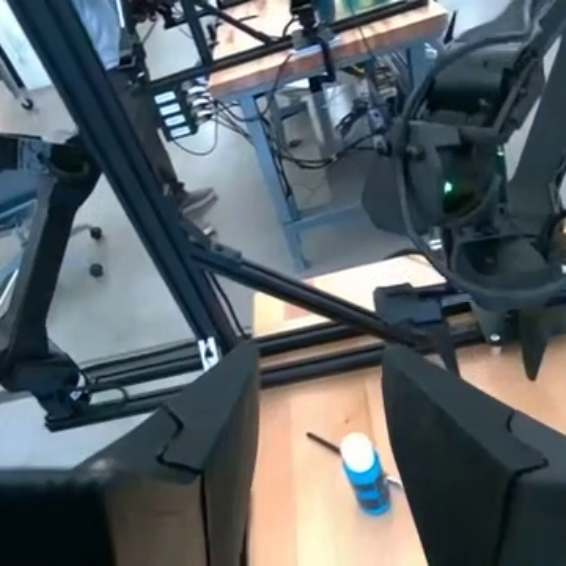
Is moving up or moving down in the wrist cam view what aims the gripper at the white cap seen at (356, 445)? Down.
left or right of the jaws: the white cap seen at (356, 445) Right, judging by the image.
